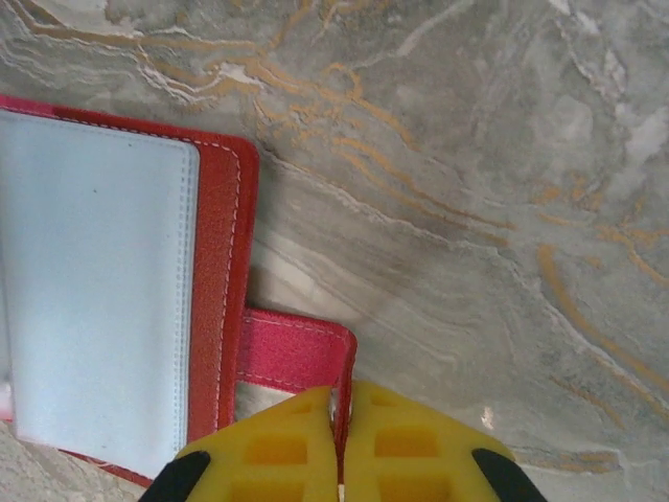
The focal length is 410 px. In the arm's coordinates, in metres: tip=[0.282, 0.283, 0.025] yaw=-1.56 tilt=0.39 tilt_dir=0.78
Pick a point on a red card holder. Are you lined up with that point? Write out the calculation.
Red card holder: pixel (277, 350)
Spot straight below the gripper: (350, 386)
Gap right in the image ≈ -0.018 m
Gap up in the image ≈ 0.009 m
Image right, in the arm's axes = (cos(yaw), sin(yaw)) = (cos(-1.56), sin(-1.56)) = (0.011, -1.000)
Image up, in the arm's axes = (-sin(yaw), cos(yaw)) = (1.000, 0.011)
Move = gap right × image right + gap up × image up = -0.018 × (0.011, -1.000) + 0.009 × (1.000, 0.011) = (0.009, 0.018) m
Goal = tip + move = (0.282, 0.283) + (0.009, 0.018) = (0.291, 0.301) m
Length of the move = √(0.009² + 0.018²) = 0.02012 m
Lined up (within 0.02 m)? 0.02012 ≥ 0.02, so no
